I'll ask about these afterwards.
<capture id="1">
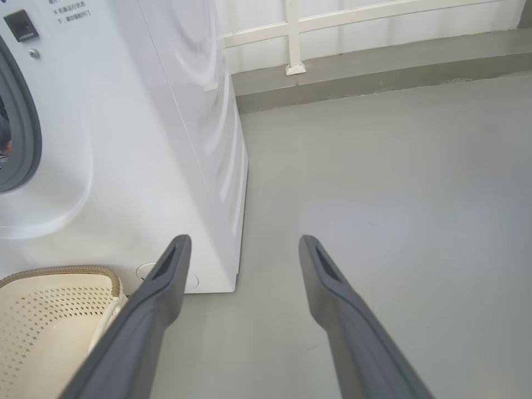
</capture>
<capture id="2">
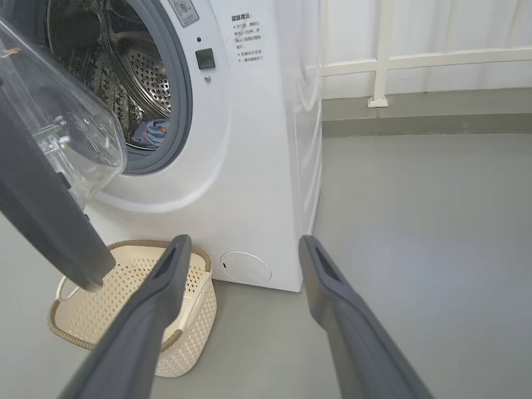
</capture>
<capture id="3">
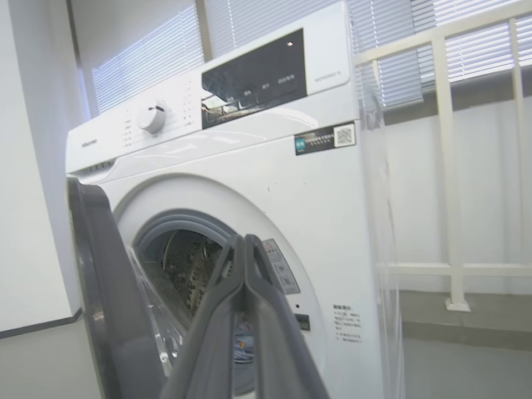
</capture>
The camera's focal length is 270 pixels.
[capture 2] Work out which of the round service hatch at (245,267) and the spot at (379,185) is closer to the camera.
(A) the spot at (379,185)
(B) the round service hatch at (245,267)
B
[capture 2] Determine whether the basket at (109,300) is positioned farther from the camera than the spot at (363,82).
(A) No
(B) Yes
A
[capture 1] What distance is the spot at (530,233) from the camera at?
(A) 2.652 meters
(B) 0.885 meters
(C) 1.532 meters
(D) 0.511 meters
D
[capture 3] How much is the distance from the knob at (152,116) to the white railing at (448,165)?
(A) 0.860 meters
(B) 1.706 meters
A
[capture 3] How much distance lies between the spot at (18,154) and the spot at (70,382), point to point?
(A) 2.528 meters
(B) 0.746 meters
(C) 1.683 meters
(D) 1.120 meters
D
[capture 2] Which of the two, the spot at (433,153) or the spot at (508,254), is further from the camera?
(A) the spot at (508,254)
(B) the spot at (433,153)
B
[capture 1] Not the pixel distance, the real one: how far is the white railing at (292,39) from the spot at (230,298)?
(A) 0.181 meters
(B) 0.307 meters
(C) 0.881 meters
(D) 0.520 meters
C
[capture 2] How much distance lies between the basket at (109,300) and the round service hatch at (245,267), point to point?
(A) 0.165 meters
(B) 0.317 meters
B
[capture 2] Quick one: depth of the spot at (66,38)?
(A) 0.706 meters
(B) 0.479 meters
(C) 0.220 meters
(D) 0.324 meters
B
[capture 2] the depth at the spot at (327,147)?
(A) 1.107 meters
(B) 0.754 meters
A
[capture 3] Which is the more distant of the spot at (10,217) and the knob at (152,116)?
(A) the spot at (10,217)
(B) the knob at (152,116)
A
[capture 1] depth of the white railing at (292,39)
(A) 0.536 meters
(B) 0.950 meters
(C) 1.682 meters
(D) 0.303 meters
B
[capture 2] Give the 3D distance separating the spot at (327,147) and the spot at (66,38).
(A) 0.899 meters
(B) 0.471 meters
A
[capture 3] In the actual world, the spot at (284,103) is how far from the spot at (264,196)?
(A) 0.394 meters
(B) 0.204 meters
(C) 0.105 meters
C
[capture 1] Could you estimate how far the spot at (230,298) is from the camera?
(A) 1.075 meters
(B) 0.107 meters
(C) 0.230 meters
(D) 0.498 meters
D
